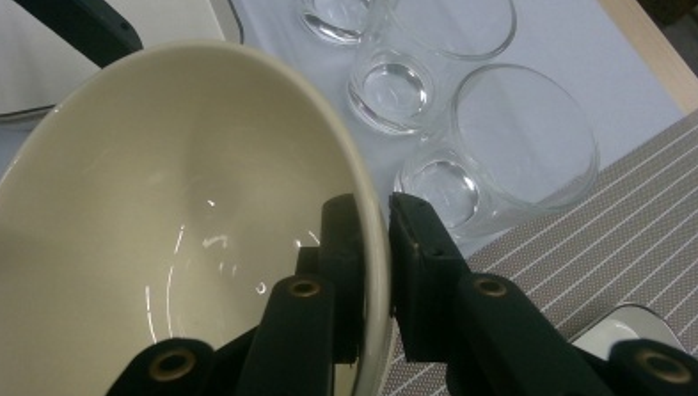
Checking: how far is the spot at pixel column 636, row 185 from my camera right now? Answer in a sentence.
The spot at pixel column 636, row 185 is at a depth of 29.3 cm.
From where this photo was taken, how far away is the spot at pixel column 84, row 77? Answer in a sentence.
As far as I can tell, the spot at pixel column 84, row 77 is 21.1 cm from the camera.
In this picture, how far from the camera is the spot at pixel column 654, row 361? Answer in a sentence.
The camera depth at the spot at pixel column 654, row 361 is 5.5 cm.
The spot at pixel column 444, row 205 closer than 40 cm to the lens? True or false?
true
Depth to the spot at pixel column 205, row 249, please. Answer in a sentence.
Seen from the camera, the spot at pixel column 205, row 249 lies at a depth of 14.5 cm.
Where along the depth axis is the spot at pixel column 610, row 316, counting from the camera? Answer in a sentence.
Along the camera's viewing axis, the spot at pixel column 610, row 316 is 24.4 cm out.
